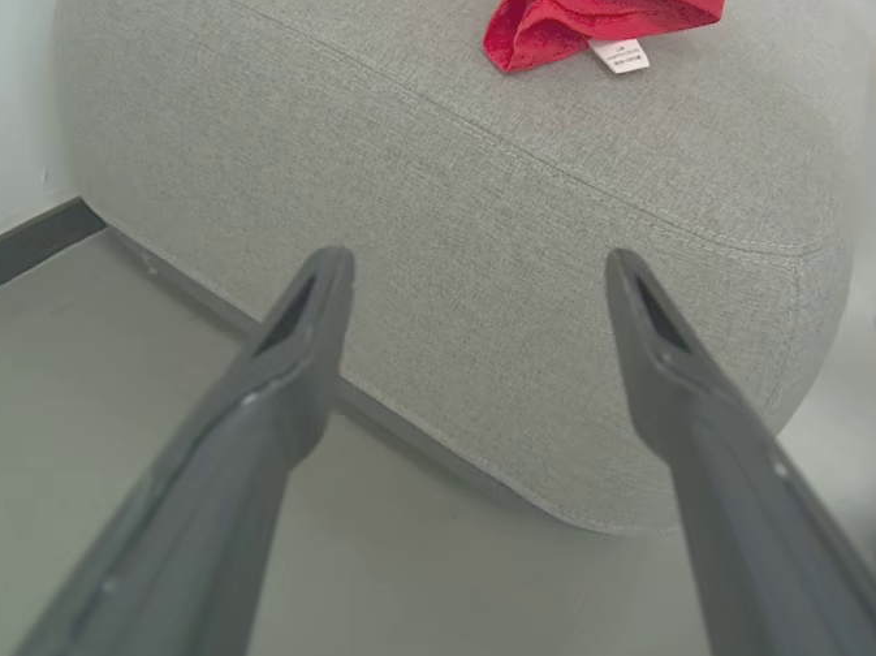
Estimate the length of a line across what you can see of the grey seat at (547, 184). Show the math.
Actual size ≈ 52.9 cm
Opposite edges: (54, 51), (851, 267)
Size in pixels = √((851 − 54)² + (267 − 51)²) = 826 px
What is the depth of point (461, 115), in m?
0.338
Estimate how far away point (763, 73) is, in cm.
41.0
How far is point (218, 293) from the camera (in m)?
0.472
